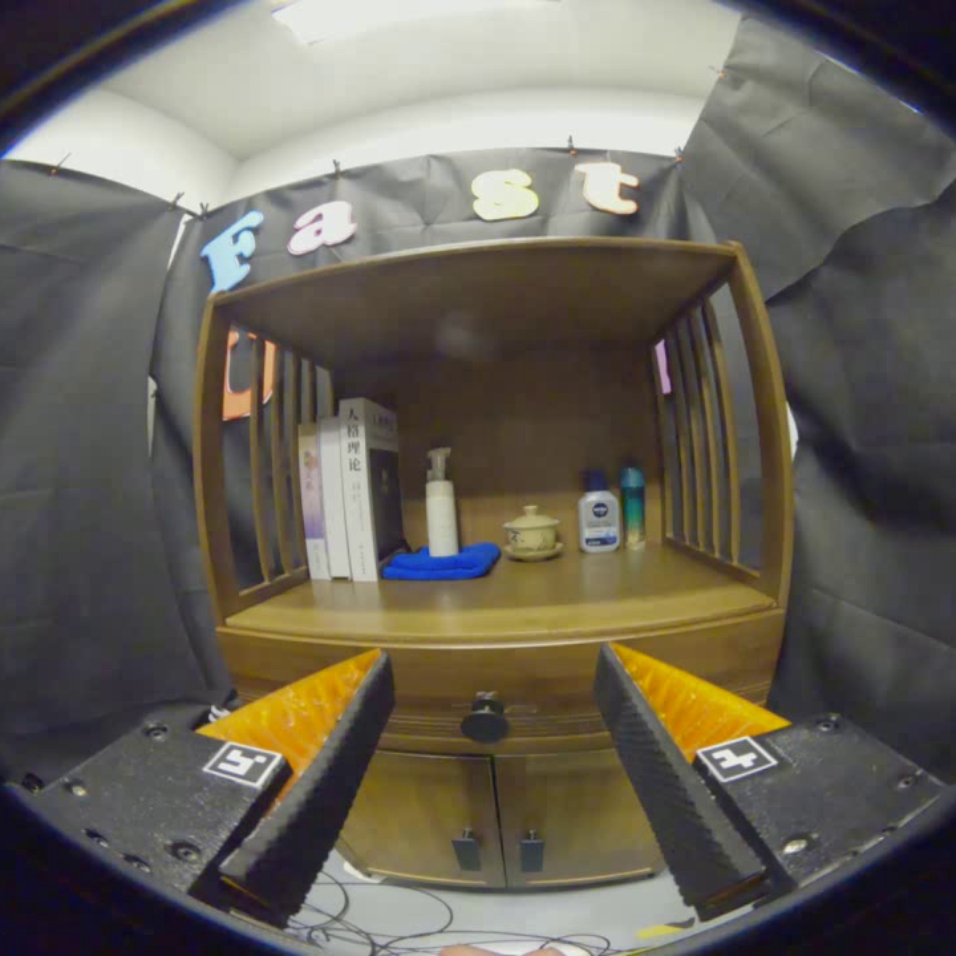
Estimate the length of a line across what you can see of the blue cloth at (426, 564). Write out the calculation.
Real size ≈ 15.6 cm
Edge pixels: (383, 569), (498, 558)
Apparent size = √((498 − 383)² + (569 − 558)²) = 116 px
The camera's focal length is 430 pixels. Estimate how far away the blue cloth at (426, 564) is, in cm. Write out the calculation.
Distance = focal length × real size / apparent size = 430 × 15.6 / 116 = 57.8 cm
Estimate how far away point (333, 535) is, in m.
0.540
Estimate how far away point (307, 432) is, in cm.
54.0
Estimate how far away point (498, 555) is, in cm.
63.0
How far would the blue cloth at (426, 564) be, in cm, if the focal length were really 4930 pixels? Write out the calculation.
Distance = focal length × real size / apparent size = 4930 × 15.6 / 116 = 663.0 cm
